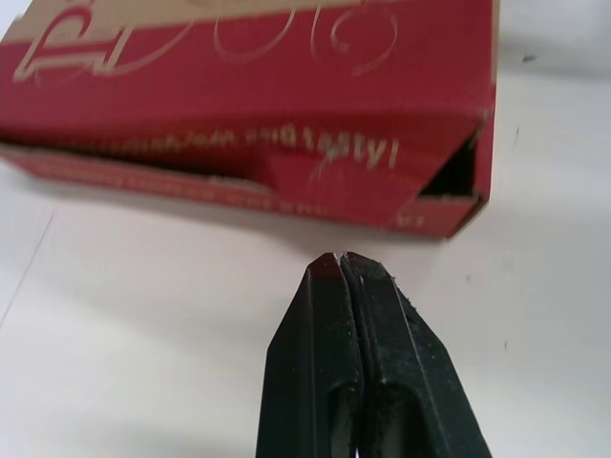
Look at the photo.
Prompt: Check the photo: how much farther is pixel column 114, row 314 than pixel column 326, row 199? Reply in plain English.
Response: About 0.054m.

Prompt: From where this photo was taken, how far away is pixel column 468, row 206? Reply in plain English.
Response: 0.125m from the camera.

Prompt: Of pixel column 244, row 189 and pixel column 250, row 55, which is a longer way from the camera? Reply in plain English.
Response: pixel column 244, row 189

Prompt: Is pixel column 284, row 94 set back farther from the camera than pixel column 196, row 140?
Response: nope

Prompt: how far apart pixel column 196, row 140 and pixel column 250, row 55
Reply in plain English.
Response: I'd say 0.035m.

